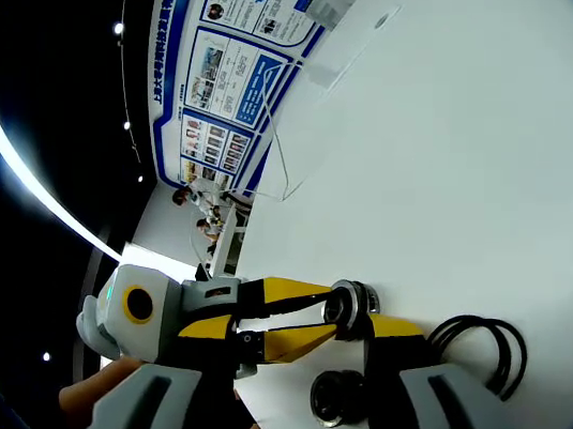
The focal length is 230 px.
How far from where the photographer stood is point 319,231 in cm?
25.0

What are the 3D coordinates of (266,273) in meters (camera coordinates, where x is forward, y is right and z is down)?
(0.390, -0.036, 0.104)

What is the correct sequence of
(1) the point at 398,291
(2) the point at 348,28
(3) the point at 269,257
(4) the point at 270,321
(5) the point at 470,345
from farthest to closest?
(2) the point at 348,28, (3) the point at 269,257, (4) the point at 270,321, (1) the point at 398,291, (5) the point at 470,345

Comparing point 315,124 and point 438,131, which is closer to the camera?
point 438,131

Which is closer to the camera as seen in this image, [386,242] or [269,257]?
[386,242]

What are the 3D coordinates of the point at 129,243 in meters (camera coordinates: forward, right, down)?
(3.564, -3.027, 0.558)

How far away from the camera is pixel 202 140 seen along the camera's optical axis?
9.969ft

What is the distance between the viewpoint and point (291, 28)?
1537 mm

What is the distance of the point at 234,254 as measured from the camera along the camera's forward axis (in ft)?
7.390

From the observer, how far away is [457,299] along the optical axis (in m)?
0.079

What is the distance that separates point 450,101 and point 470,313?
13.7cm

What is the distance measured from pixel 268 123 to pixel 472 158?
2.805 meters

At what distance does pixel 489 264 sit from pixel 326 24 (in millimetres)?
1057

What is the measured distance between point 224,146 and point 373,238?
324.1 centimetres

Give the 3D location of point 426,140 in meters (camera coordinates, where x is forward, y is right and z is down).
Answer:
(0.132, 0.099, -0.053)

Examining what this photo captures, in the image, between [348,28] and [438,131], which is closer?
[438,131]

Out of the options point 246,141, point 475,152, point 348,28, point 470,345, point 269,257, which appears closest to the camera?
point 470,345

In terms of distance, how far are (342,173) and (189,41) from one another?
2.508 meters

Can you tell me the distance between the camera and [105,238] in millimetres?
2946

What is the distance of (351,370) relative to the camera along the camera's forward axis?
0.398 ft

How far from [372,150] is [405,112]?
0.164 feet

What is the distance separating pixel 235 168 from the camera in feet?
11.528

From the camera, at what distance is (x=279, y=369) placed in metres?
0.216
